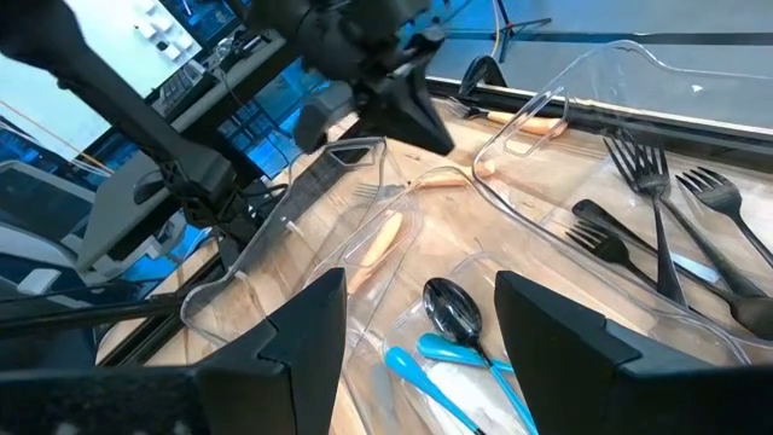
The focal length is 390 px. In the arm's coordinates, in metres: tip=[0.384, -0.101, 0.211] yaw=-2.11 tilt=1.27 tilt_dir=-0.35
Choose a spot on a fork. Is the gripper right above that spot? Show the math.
Fork: at (715, 191)
Going straight down, the gripper lands: below the image
Offset right in the image ≈ 0.155 m
Offset up in the image ≈ 0.174 m
Image right, in the arm's axes = (cos(yaw), sin(yaw)) = (cos(-2.11), sin(-2.11)) = (-0.513, -0.858)
Image up, in the arm's axes = (-sin(yaw), cos(yaw)) = (0.858, -0.513)
Move = offset right · image right + offset up · image up = 0.155 · (-0.513, -0.858) + 0.174 · (0.858, -0.513) = (0.070, -0.222) m
Target = tip + move = (0.384, -0.101) + (0.070, -0.222) = (0.454, -0.323) m
Distance to move = √(0.070² + (-0.222)²) = 0.233 m
Lined up (within 0.02 m)? 0.233 ≥ 0.02, so no
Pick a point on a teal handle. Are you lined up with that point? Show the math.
Teal handle: at (436, 348)
Going straight down, the gripper lands: below the image
Offset right in the image ≈ -0.093 m
Offset up in the image ≈ 0.111 m
Image right, in the arm's axes = (cos(yaw), sin(yaw)) = (cos(-2.11), sin(-2.11)) = (-0.513, -0.858)
Image up, in the arm's axes = (-sin(yaw), cos(yaw)) = (0.858, -0.513)
Move = offset right · image right + offset up · image up = -0.093 · (-0.513, -0.858) + 0.111 · (0.858, -0.513) = (0.143, 0.023) m
Target = tip + move = (0.384, -0.101) + (0.143, 0.023) = (0.527, -0.078) m
Distance to move = √(0.143² + 0.023²) = 0.145 m
Lined up (within 0.02 m)? 0.145 ≥ 0.02, so no
